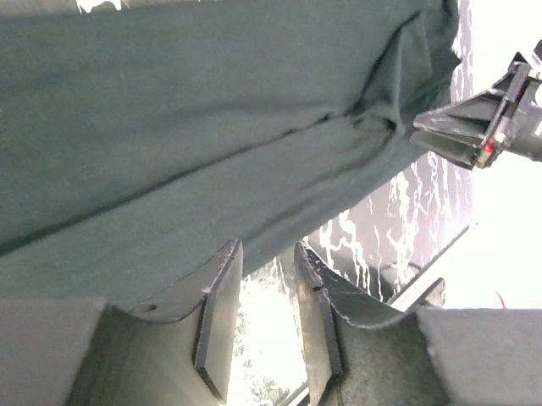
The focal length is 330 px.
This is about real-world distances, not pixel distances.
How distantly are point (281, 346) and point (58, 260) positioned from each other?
0.881ft

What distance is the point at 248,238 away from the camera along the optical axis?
0.34 m

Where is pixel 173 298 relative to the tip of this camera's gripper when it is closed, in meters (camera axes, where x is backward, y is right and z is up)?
(0.069, -0.022, -0.003)

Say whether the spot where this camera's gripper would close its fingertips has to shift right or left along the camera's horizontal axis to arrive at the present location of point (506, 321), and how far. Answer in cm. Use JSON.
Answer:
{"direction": "right", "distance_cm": 2.5}

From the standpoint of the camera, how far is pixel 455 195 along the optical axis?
0.64 m

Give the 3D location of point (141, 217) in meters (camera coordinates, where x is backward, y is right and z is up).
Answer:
(-0.268, -0.107, -0.010)

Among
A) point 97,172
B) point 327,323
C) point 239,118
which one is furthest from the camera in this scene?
point 239,118

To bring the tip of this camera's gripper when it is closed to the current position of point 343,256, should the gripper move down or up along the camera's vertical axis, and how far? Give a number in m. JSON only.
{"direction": "down", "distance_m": 0.049}

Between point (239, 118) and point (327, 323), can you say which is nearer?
point (327, 323)

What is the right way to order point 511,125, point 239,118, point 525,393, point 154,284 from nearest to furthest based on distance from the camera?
point 525,393
point 154,284
point 239,118
point 511,125

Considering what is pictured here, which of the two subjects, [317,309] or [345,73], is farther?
[345,73]

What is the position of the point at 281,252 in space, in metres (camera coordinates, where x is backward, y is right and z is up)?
(-0.372, 0.010, -0.052)

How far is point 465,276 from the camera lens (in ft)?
2.42

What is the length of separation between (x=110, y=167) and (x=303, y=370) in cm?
35.2

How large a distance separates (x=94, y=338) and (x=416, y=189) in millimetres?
567

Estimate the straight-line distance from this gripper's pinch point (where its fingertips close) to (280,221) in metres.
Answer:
0.21

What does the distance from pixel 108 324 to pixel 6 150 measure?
0.23m

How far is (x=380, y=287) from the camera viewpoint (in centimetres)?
52.1

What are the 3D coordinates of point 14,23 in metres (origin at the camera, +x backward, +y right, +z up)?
(-0.200, -0.157, 0.112)

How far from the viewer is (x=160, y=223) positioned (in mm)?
280

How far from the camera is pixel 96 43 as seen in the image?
0.23 m

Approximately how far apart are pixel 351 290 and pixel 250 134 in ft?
0.83

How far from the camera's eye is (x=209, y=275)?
0.10m

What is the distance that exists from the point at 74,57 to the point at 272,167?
7.54 inches

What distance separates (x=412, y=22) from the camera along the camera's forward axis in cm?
44.0

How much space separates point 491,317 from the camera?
3.3 cm

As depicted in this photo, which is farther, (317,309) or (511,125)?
(511,125)
